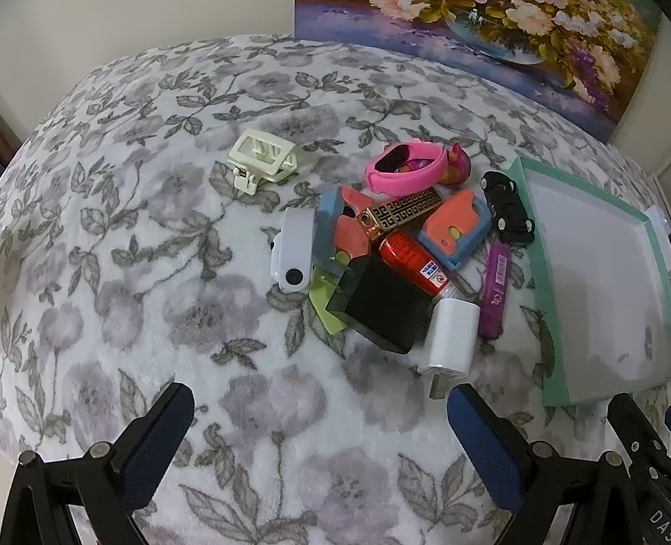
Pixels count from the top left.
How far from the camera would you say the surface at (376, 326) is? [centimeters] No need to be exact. Around 16cm.
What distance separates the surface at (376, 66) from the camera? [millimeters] Around 345mm.
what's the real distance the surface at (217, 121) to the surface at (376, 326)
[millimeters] Around 273mm.
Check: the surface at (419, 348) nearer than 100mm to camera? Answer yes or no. No.
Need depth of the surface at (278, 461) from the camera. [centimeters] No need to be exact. Around 16cm.
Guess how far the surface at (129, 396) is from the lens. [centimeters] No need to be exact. Around 16cm.
